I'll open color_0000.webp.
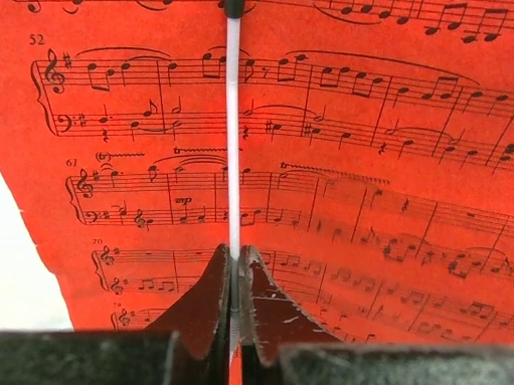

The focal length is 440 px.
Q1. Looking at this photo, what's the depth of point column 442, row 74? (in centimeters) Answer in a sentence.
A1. From where the picture was taken, point column 442, row 74 is about 11.7 centimeters away.

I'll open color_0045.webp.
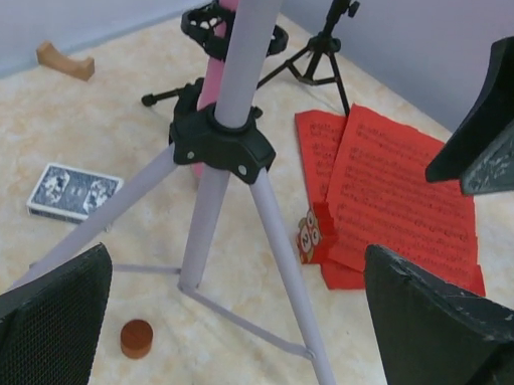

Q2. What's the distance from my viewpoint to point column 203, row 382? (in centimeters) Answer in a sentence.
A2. The depth of point column 203, row 382 is 40.3 centimeters.

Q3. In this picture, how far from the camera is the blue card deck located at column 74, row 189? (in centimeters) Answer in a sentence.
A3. The blue card deck located at column 74, row 189 appears at a camera distance of 47.6 centimeters.

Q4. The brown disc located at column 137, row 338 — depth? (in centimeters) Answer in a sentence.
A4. Measured from the camera, the brown disc located at column 137, row 338 is 38.5 centimeters away.

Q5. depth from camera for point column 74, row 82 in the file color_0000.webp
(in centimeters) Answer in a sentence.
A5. The camera is separated from point column 74, row 82 in the file color_0000.webp by 11.7 centimeters.

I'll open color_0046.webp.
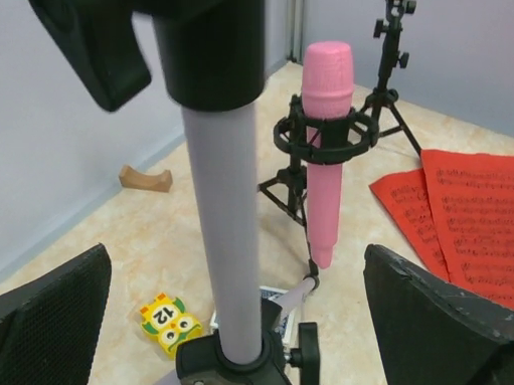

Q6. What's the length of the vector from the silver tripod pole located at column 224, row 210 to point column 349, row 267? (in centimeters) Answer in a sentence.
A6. distance from the silver tripod pole located at column 224, row 210 to point column 349, row 267 is roughly 45.5 centimeters

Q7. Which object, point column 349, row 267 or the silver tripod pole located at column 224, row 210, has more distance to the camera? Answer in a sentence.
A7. Ranking point column 349, row 267 and the silver tripod pole located at column 224, row 210 by depth, the farther comes out as point column 349, row 267.

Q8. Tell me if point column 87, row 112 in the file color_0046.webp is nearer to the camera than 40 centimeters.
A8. no

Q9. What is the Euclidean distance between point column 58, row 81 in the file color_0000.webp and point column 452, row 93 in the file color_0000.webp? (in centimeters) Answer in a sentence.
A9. From point column 58, row 81 in the file color_0000.webp to point column 452, row 93 in the file color_0000.webp it is 10.8 centimeters.

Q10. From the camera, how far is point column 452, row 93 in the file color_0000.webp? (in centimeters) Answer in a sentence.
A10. Measured from the camera, point column 452, row 93 in the file color_0000.webp is 12.1 centimeters away.

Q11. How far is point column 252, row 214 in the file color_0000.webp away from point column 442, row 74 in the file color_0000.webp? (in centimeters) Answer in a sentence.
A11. The distance of point column 252, row 214 in the file color_0000.webp from point column 442, row 74 in the file color_0000.webp is about 7.2 centimeters.

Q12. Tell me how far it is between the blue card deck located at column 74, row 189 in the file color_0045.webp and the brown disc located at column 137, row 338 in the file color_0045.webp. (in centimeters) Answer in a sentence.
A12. The Euclidean distance from the blue card deck located at column 74, row 189 in the file color_0045.webp to the brown disc located at column 137, row 338 in the file color_0045.webp measures 18.9 centimeters.

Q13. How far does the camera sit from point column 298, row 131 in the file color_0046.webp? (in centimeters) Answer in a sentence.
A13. By my estimate, point column 298, row 131 in the file color_0046.webp is 39.8 centimeters from the camera.

